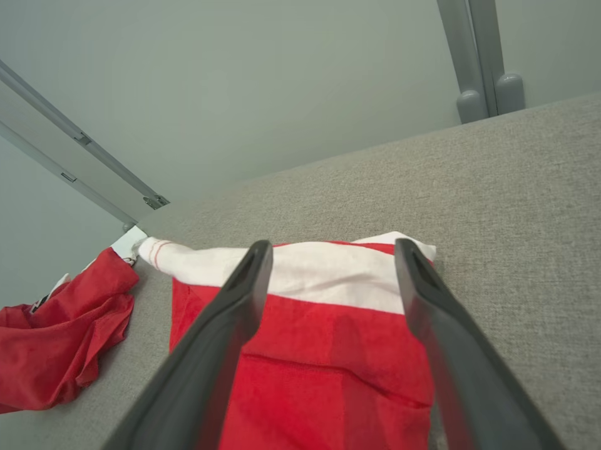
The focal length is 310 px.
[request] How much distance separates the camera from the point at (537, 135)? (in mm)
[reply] 206 millimetres
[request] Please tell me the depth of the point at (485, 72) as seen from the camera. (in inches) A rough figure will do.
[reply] 18 inches
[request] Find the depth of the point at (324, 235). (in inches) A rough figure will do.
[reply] 10 inches
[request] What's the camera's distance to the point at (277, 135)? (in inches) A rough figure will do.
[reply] 26 inches
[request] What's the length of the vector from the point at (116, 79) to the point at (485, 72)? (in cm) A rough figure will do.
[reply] 70 centimetres
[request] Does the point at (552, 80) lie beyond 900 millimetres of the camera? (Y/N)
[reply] N
